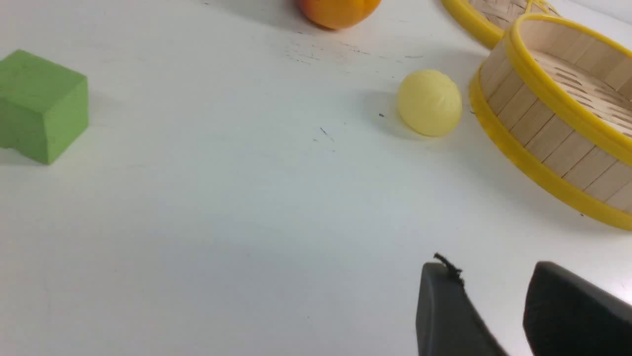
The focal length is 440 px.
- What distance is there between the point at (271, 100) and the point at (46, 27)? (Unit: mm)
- Looks like 148 mm.
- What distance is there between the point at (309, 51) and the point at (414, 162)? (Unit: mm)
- Looks like 133 mm.
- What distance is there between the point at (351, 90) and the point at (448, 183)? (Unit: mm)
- Looks like 106 mm.
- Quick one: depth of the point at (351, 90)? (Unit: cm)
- It's about 35.7 cm away.
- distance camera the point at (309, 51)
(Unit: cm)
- Roughly 37.3 cm from the viewpoint.
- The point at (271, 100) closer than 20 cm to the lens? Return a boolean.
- false
